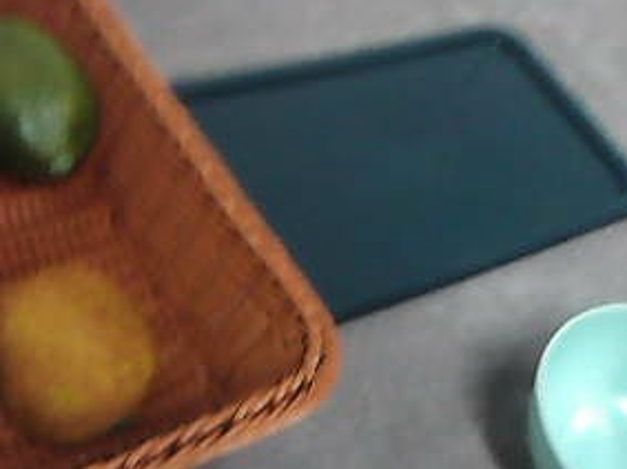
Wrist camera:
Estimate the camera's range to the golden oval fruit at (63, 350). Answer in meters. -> Approximately 0.377 meters.
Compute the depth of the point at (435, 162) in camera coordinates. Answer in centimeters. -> Approximately 55.5 centimeters.
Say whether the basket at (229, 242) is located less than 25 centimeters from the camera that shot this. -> No.
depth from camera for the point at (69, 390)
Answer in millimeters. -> Approximately 373 millimeters.
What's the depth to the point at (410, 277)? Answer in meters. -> Approximately 0.498 meters.
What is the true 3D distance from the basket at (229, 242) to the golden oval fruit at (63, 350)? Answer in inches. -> Approximately 3.2 inches.
